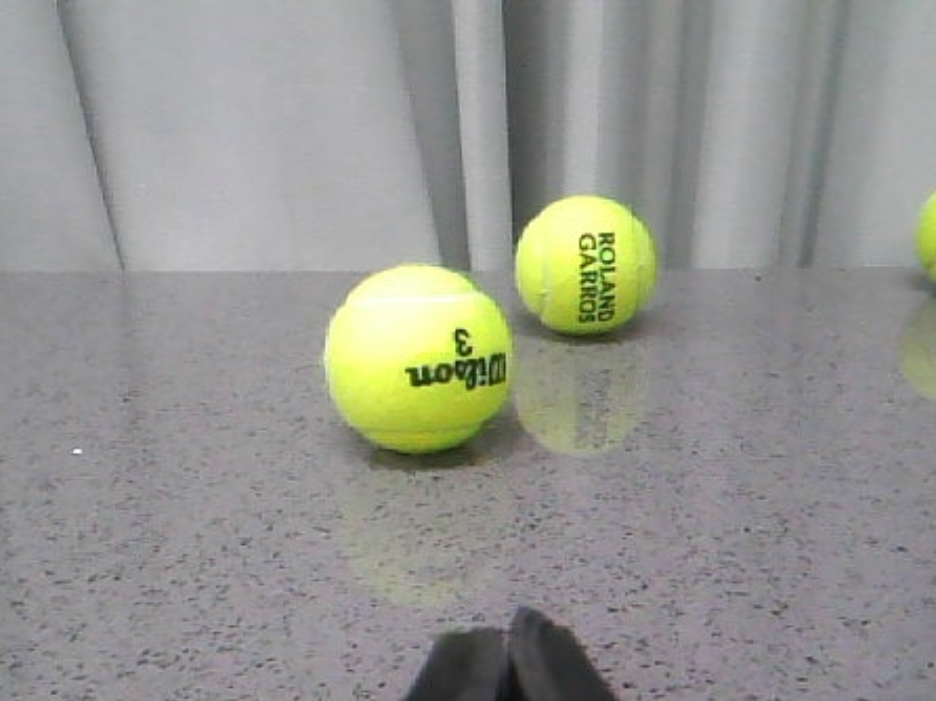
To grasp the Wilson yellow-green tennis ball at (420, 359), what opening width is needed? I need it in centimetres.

6.7 centimetres

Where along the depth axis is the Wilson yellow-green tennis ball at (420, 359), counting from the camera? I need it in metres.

0.346 metres

